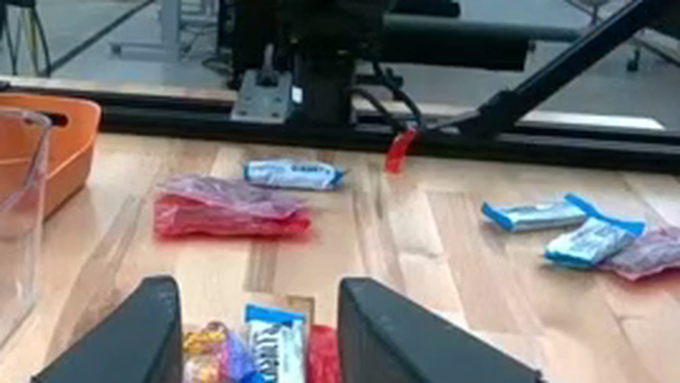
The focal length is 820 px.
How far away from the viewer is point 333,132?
756mm

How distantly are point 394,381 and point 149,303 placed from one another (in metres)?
0.029

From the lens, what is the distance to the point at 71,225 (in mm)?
554

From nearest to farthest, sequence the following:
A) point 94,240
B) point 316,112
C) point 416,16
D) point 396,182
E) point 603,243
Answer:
point 94,240 → point 603,243 → point 396,182 → point 316,112 → point 416,16

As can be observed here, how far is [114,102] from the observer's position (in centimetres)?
78.8

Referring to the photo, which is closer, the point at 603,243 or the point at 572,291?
the point at 572,291

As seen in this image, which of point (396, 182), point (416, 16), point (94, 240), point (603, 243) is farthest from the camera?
point (416, 16)

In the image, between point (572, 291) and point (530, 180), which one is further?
point (530, 180)

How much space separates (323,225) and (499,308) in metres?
0.143

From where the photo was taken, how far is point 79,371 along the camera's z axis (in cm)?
7.3

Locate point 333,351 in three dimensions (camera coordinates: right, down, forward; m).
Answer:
(-0.005, 0.084, 0.436)

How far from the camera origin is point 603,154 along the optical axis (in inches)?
30.47

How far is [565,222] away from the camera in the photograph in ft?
2.091

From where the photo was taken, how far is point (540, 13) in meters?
1.154

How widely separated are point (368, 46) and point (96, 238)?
31.4 centimetres

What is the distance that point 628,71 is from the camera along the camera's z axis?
459.0 cm

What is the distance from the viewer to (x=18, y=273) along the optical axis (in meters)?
0.481

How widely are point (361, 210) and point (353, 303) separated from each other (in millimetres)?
531

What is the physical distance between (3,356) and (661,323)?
374 millimetres

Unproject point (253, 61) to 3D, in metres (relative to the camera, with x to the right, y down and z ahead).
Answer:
(-0.098, -0.142, 0.892)

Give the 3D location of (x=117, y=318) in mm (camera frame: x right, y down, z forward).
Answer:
(-25, 14, 89)

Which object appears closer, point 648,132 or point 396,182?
point 396,182

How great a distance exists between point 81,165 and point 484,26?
0.629 meters
